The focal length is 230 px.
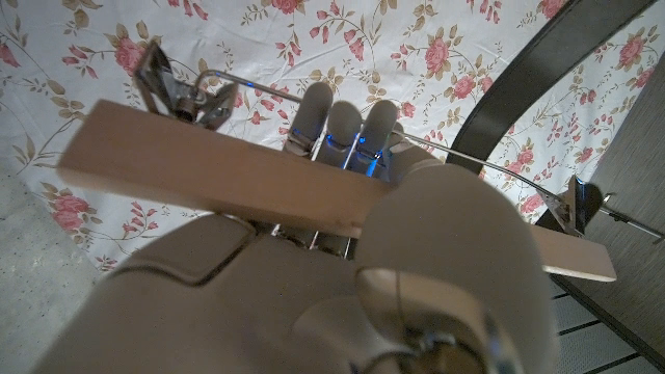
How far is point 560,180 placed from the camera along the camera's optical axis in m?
0.776

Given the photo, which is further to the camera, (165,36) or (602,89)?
(602,89)

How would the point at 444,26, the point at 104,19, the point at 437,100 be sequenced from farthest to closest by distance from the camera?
the point at 437,100 → the point at 444,26 → the point at 104,19

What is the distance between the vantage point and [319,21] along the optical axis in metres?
0.434

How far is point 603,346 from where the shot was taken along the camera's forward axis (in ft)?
4.396

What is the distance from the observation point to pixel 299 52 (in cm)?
45.2

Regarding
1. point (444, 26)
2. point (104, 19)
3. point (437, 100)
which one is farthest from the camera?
point (437, 100)

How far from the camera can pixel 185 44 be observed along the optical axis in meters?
0.411

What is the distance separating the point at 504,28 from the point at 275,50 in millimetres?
500

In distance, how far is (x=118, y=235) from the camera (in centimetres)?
56.1

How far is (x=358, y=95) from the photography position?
1.681 ft

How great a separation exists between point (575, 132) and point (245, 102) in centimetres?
93.4

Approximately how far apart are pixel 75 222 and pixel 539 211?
4.478 ft

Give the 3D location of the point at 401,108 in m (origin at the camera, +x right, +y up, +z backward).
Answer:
(0.172, 0.185, -0.547)

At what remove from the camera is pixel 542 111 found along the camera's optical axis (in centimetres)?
63.2

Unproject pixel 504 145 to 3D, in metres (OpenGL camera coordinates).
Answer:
(0.502, 0.124, -0.659)

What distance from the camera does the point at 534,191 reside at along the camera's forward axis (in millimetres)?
769

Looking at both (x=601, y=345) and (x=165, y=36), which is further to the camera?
(x=601, y=345)

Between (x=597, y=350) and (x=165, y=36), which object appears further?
(x=597, y=350)

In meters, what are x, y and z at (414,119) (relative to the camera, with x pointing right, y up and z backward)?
(0.209, 0.166, -0.567)

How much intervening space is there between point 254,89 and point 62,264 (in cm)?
72.2

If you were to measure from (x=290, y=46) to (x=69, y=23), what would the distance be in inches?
13.77

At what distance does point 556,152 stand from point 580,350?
53.61 inches
